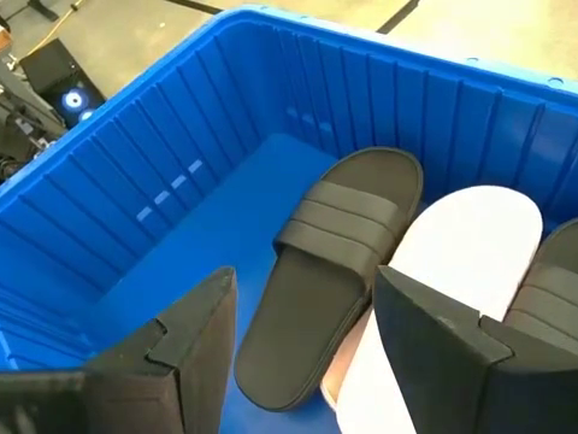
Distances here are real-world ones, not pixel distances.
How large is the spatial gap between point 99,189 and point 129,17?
3.07 meters

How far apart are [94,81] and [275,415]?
2.71 meters

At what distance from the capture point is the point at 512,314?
0.946 feet

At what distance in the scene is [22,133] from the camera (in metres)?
1.92

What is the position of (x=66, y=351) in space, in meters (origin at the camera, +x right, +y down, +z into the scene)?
(-0.219, 0.133, 0.379)

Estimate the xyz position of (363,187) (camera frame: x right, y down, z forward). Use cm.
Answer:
(7.2, -2.9, 38.5)

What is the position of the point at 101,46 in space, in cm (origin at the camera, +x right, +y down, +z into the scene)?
(-135.8, -123.6, 278.0)

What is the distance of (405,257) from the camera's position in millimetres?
337

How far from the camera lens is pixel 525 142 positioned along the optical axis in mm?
326

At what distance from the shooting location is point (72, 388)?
33 mm

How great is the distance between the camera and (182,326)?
6.9cm

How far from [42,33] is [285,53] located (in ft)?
11.97

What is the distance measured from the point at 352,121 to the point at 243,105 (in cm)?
16.5

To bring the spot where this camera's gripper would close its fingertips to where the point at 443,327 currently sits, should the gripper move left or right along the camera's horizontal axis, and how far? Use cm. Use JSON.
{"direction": "right", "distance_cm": 2.2}

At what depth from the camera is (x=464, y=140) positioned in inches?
14.67

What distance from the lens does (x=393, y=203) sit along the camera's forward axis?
0.36 m

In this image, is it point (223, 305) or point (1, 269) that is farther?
point (1, 269)

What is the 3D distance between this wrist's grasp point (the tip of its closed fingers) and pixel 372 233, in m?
0.25

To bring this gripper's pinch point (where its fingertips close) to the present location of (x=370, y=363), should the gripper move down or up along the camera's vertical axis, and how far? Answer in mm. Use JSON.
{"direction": "down", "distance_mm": 105}

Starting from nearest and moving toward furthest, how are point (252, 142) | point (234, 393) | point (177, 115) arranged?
1. point (234, 393)
2. point (177, 115)
3. point (252, 142)

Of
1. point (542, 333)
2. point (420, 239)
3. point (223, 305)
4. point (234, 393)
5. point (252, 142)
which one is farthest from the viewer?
point (252, 142)

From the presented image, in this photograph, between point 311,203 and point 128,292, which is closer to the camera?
point 311,203

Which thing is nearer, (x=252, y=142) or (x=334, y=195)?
(x=334, y=195)

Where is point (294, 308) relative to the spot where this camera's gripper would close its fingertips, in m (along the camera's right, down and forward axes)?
(-0.002, 0.070, 0.272)

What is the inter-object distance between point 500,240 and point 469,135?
0.10 metres

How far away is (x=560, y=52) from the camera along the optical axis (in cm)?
173.6

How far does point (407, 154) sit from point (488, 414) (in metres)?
0.35
